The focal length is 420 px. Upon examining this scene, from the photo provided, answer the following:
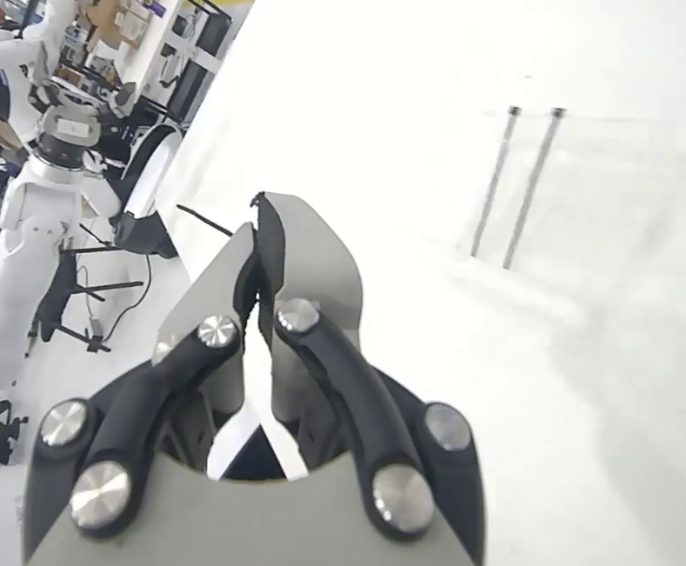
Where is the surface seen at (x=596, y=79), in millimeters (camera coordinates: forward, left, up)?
(262, -154, 129)

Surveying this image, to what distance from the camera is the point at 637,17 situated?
0.830 feet

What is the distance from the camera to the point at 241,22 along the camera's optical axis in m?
2.167

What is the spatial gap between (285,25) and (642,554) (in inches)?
24.31

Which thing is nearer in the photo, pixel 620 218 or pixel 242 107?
pixel 620 218

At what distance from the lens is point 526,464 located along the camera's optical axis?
0.831 feet

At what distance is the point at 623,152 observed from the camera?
0.817ft

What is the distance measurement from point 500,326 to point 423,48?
10.01 inches

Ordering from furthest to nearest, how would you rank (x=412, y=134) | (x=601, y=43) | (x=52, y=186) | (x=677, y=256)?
(x=52, y=186) → (x=412, y=134) → (x=601, y=43) → (x=677, y=256)

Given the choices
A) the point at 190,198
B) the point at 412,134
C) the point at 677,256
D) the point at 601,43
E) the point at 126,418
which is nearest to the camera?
the point at 126,418

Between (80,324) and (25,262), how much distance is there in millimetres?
3114

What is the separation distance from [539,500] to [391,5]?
16.94 inches

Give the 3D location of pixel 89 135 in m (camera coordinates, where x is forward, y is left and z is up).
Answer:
(0.470, 0.352, 0.207)

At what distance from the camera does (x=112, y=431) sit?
2.44 inches

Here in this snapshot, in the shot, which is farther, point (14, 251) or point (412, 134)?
point (14, 251)

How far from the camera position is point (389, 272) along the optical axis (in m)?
0.333

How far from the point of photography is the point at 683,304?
226 mm

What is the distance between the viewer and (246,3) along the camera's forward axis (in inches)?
85.15

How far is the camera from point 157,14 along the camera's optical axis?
128.6 centimetres

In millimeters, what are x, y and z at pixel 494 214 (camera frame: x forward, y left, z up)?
(289, -101, 50)

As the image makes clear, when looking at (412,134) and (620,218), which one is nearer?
(620,218)

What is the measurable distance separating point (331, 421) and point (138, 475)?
0.035 metres
